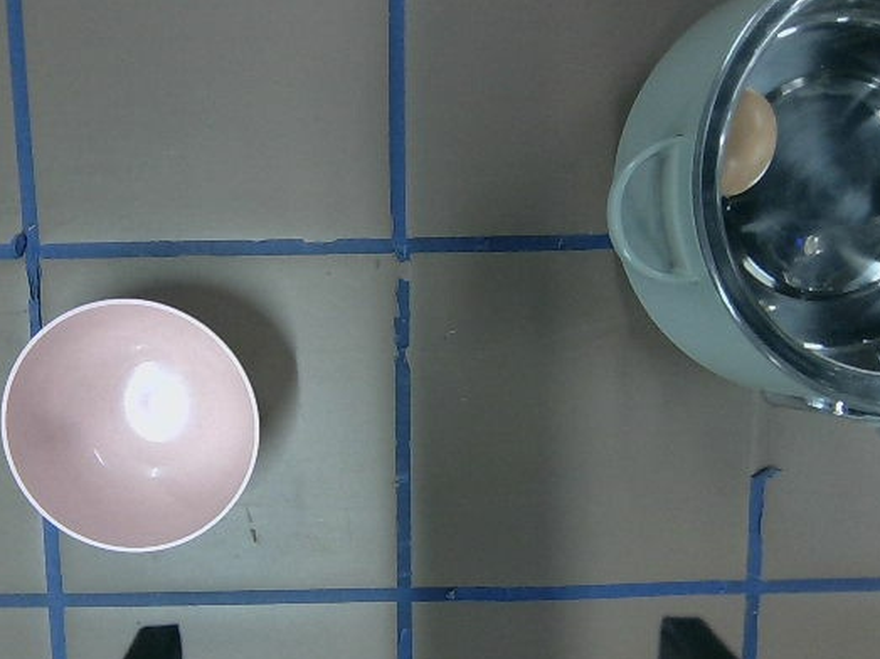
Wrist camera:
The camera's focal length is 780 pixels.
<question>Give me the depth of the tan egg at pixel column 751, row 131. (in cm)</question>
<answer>42.1 cm</answer>
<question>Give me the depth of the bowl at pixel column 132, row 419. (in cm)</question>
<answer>51.0 cm</answer>
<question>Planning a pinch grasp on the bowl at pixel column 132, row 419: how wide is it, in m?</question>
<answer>0.148 m</answer>
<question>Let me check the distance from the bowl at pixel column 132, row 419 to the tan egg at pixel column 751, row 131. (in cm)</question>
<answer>40.6 cm</answer>
